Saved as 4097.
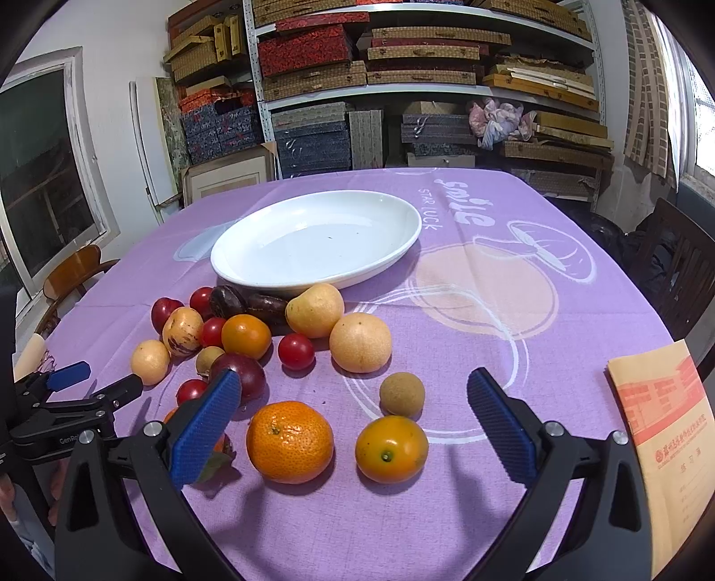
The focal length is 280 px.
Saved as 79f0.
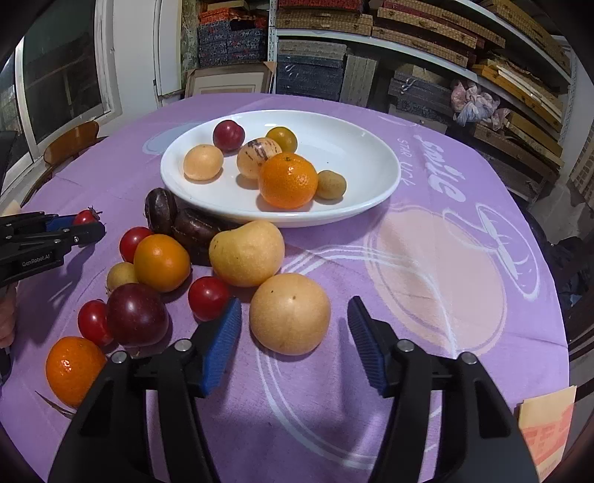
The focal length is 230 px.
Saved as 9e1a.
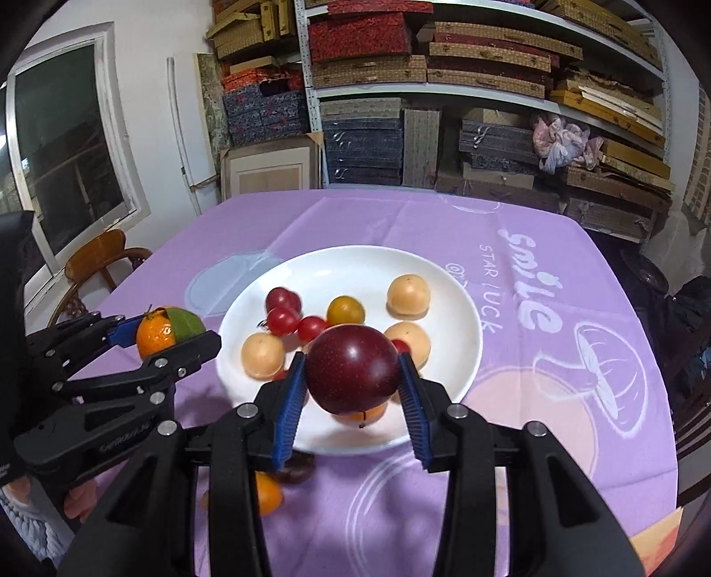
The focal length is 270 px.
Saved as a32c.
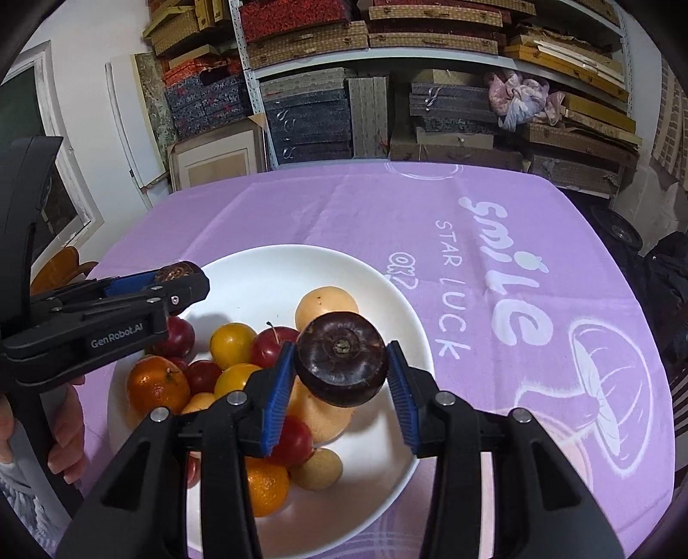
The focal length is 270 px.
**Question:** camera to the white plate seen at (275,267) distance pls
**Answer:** About 0.244 m.

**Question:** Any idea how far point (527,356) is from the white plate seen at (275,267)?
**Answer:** 0.236 m or so.

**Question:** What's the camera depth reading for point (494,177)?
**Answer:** I'd say 0.394 m.

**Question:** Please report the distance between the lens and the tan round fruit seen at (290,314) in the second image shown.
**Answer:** I'd estimate 0.107 m.

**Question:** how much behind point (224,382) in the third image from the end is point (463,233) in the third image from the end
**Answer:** My estimate is 0.095 m.

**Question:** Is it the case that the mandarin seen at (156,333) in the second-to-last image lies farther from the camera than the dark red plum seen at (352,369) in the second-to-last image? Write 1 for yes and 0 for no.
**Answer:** 1

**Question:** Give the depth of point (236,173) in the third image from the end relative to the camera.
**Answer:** It's 0.228 m away.

